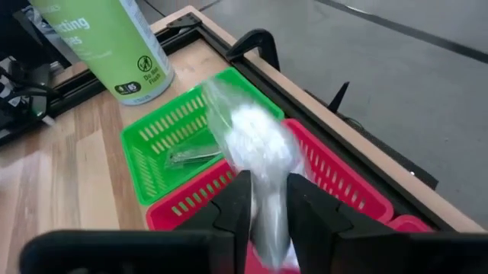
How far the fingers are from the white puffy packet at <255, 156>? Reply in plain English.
Around 0.5 in, I'd say.
